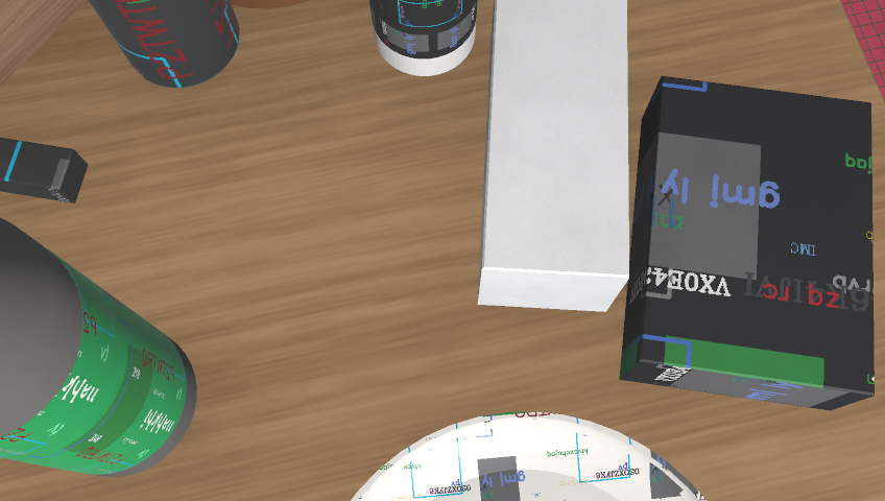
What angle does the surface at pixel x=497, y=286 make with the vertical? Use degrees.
around 0 degrees
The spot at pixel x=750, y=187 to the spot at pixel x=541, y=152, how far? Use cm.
around 8.4 centimetres
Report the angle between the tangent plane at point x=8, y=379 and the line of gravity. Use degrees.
around 25 degrees
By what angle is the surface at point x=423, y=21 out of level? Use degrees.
around 90 degrees
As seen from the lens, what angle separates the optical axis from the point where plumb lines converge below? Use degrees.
around 19 degrees
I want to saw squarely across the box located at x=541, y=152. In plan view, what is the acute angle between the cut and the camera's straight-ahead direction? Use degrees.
around 86 degrees
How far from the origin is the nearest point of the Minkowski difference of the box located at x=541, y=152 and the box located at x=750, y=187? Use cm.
around 0.8 centimetres
